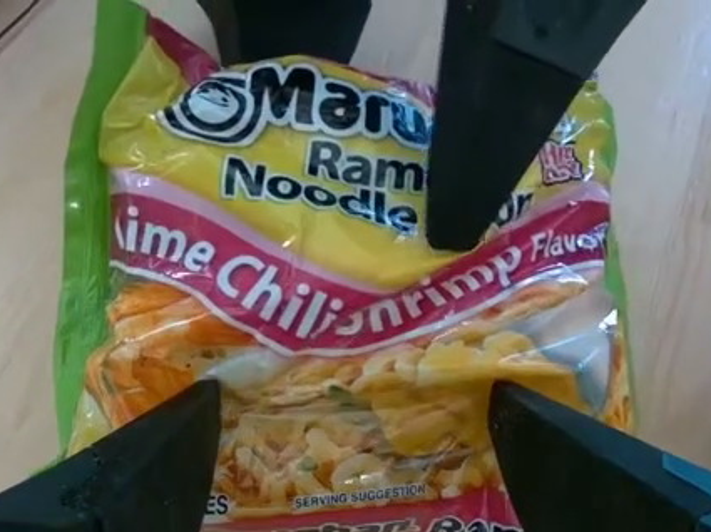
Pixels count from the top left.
**Question:** How far must I translate sideways so my jaws align with the red-orange Maruchan packet at x=258, y=278? No need to be exact.
**Answer:** 19 millimeters to the left

**Question:** Camera-to-red-orange Maruchan packet at x=258, y=278 range?
1: 221 millimeters
2: 109 millimeters
3: 26 millimeters
4: 54 millimeters
**Answer:** 2

